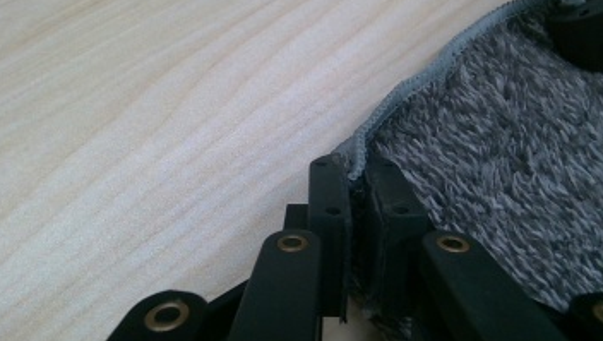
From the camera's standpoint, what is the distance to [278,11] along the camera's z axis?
0.481 feet

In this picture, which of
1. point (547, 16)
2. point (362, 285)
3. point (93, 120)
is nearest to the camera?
point (362, 285)

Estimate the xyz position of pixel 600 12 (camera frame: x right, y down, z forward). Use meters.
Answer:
(0.078, -0.041, 0.092)

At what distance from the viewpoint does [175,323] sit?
0.06 m

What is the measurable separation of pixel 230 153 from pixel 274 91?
0.091 ft

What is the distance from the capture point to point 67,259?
0.11 m

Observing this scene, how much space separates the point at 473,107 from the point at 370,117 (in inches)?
1.30

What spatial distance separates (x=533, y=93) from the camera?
4.21 inches

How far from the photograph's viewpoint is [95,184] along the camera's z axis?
12.2 centimetres

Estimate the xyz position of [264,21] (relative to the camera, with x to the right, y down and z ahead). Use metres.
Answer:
(-0.014, -0.058, 0.145)

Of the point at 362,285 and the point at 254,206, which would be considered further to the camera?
the point at 254,206

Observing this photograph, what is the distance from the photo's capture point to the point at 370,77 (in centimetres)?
13.4

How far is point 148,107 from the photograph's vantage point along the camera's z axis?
0.13 metres

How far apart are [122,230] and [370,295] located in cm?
7.8

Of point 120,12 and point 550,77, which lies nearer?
point 550,77

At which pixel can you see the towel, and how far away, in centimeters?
(538, 185), 9.6 centimeters

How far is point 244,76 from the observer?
5.33 inches

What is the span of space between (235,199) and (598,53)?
0.11m
